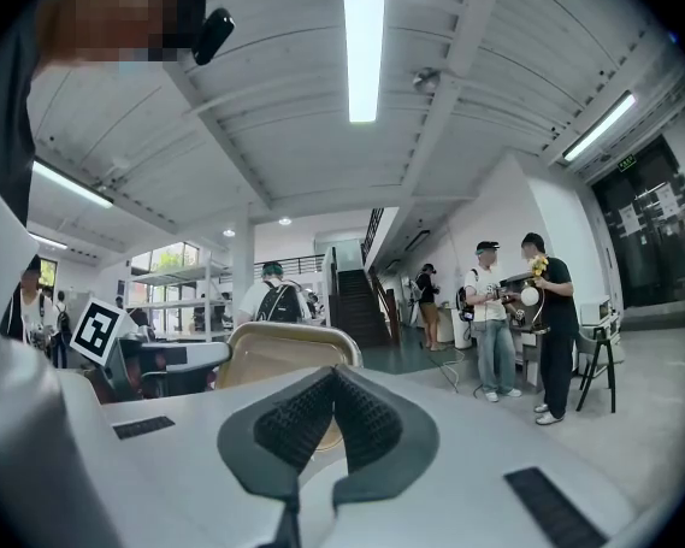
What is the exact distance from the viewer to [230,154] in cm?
153.0

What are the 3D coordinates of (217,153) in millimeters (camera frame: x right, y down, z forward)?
(-1266, -1242, 1433)

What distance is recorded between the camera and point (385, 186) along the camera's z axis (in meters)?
2.612

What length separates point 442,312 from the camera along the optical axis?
3.269 metres

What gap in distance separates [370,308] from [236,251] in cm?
373.4

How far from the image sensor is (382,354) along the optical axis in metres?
3.298

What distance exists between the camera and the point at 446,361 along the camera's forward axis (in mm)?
2308

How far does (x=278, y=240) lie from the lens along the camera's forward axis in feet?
20.310

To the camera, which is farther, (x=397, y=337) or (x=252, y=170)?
(x=397, y=337)

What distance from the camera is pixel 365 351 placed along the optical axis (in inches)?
146.48

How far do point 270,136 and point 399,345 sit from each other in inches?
172.99

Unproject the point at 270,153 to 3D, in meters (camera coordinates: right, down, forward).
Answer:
(-0.815, -1.388, 1.783)

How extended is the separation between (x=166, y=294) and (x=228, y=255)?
3.143 m

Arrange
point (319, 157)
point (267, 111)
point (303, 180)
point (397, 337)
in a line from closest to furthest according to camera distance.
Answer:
point (267, 111) → point (319, 157) → point (303, 180) → point (397, 337)

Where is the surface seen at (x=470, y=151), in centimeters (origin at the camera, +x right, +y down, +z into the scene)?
(171.8, -163.6, 189.9)

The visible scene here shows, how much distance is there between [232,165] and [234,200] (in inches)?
38.49

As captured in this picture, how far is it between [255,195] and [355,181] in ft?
4.622

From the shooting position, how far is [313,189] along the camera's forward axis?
2550 millimetres

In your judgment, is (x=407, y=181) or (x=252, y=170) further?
(x=407, y=181)

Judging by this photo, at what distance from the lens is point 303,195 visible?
259.7 centimetres

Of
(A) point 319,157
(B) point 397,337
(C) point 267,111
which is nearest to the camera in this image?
(C) point 267,111

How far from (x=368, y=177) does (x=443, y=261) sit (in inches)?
105.45

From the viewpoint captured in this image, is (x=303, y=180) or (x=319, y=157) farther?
(x=303, y=180)
